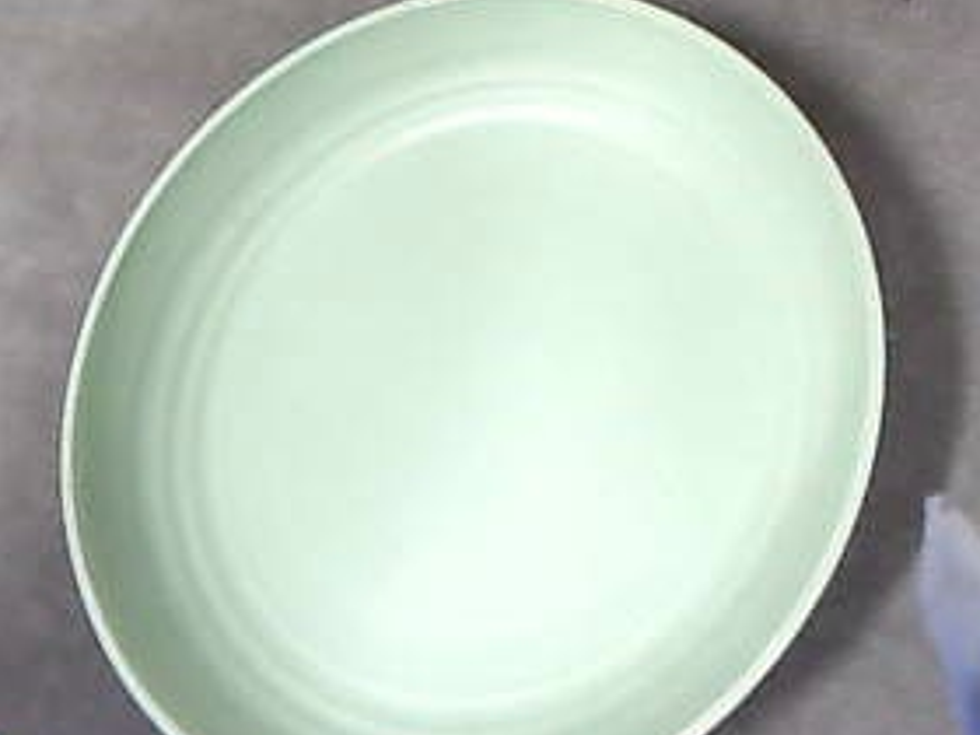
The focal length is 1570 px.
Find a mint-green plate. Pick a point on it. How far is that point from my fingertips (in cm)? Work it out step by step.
Where the fingertips would meet: pixel (401, 572), depth ≈ 13.4 cm
Mint-green plate: pixel (470, 411), depth ≈ 37.6 cm
Ahead = object depth - fingertip depth = 37.6 - 13.4 = 24.2 cm
Right of the fingertips ≈ 1.6 cm
Down from the fingertips ≈ 0.8 cm
Total distance = sqrt(ahead^2 + right^2 + down^2) = sqrt(24.2^2 + 1.6^2 + 0.8^2) = 24.3 cm
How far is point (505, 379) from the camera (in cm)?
37.5
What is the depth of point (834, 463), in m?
0.326
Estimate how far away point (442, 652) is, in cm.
35.8
